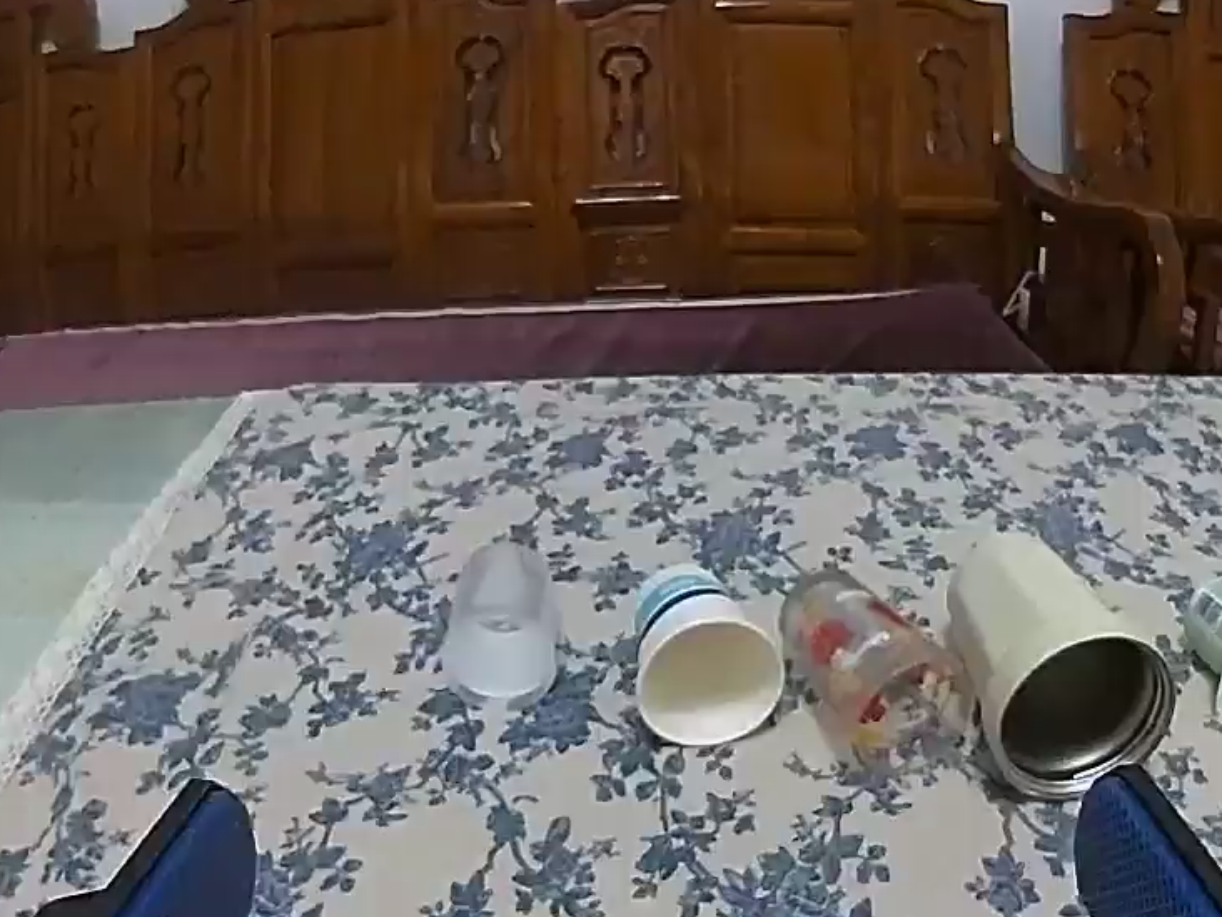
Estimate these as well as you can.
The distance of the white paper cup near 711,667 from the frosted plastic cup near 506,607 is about four inches.
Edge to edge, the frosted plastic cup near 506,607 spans two inches.
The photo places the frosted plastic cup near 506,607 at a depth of twenty-one inches.
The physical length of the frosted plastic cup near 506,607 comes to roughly four inches.
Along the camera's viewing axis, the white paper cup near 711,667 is nineteen inches out.
